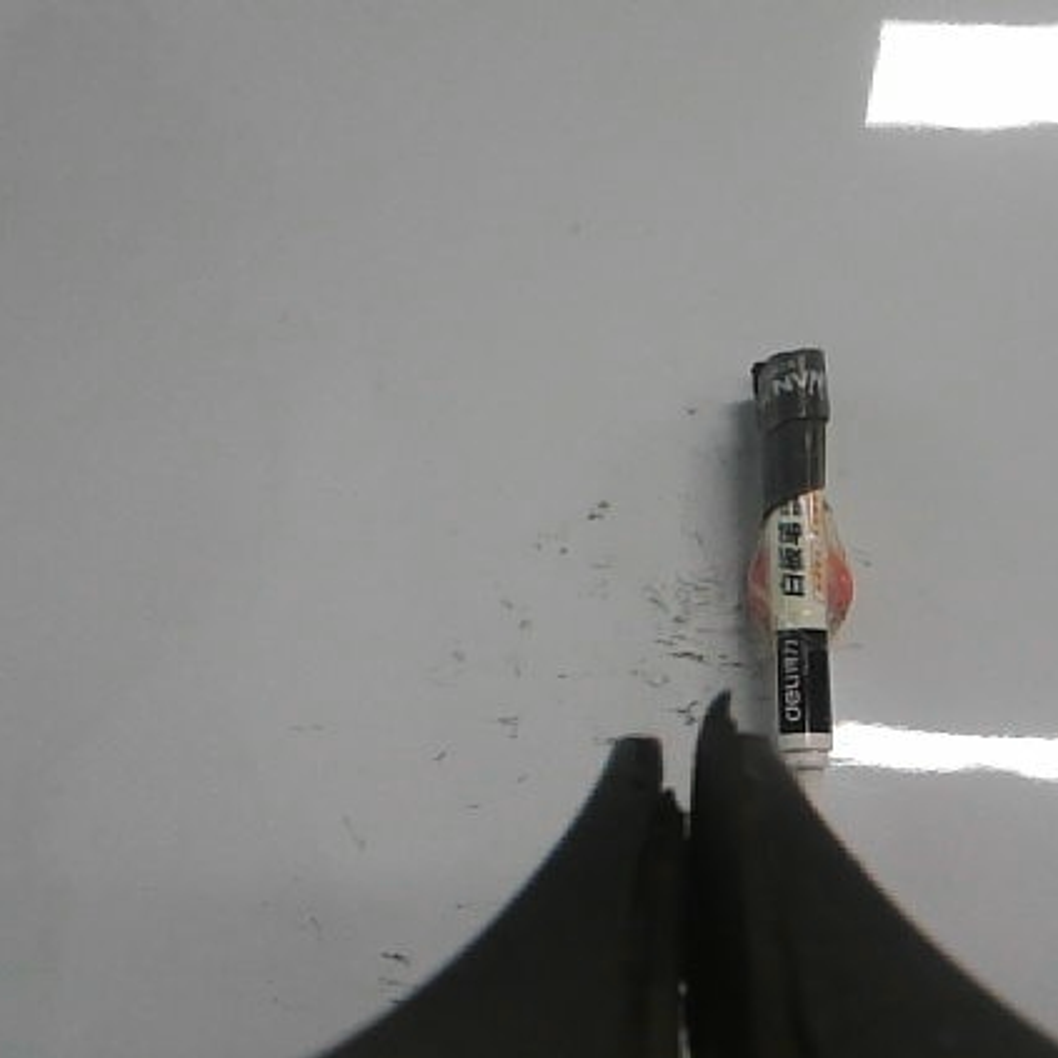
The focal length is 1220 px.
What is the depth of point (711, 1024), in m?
0.100
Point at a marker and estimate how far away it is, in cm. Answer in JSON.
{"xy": [801, 581], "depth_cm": 33.1}
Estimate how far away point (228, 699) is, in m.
0.349
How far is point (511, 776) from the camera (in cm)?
34.4
